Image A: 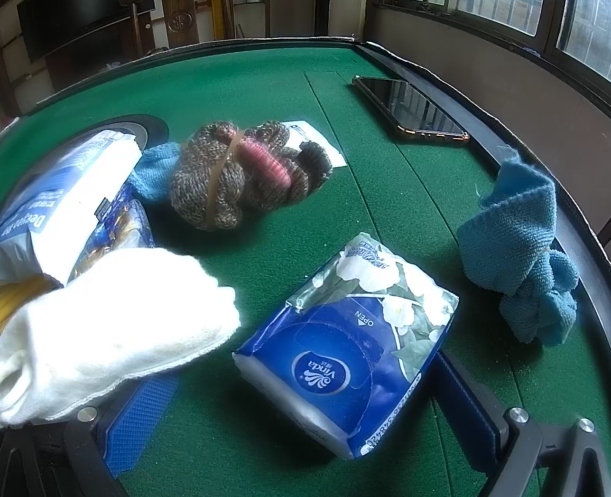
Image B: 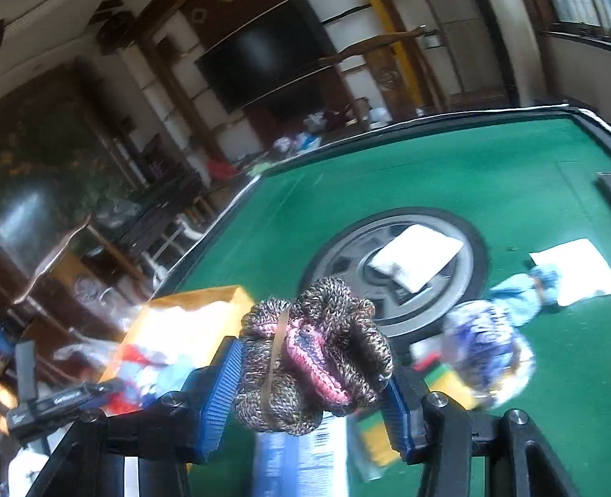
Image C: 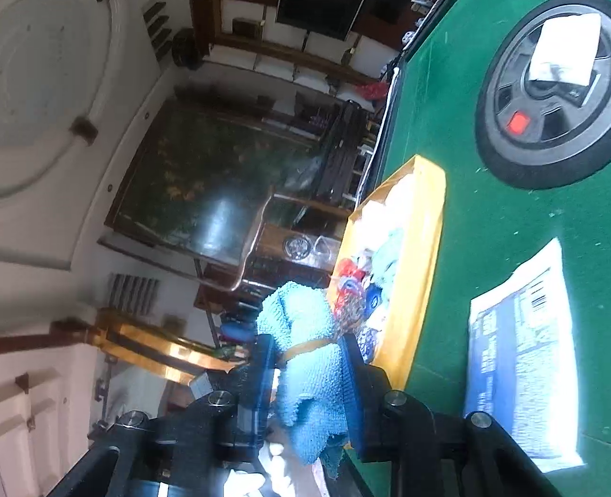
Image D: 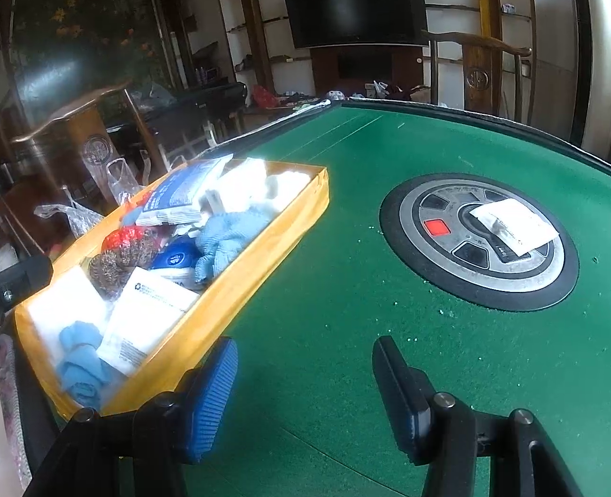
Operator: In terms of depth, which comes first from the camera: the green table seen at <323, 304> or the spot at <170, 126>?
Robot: the green table seen at <323, 304>
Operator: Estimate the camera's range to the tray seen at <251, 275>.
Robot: ~216 mm
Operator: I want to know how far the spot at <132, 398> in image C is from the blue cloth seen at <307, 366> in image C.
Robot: ~4329 mm
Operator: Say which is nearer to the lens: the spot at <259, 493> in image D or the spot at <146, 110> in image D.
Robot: the spot at <259, 493> in image D
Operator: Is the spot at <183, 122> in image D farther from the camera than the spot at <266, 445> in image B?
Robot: yes
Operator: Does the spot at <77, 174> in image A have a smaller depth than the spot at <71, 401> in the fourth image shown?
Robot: yes
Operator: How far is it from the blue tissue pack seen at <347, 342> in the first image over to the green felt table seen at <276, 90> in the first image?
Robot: ~307 mm
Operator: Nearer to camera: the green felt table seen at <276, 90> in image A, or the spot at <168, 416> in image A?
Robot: the spot at <168, 416> in image A
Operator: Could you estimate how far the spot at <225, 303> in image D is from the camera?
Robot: ~195 mm
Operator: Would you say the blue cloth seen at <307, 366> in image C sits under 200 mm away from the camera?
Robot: yes
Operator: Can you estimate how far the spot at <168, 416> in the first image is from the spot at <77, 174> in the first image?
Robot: ~103 mm
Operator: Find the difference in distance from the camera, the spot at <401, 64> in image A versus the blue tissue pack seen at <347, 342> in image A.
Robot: ~324 mm
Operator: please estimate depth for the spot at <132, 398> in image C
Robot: ~3116 mm
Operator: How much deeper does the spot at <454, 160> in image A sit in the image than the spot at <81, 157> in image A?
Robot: ~118 mm
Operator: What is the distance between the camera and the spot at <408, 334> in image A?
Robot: ~83 mm
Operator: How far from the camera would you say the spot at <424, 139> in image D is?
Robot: ~446 mm
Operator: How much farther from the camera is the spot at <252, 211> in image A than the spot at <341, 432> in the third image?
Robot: 48 mm
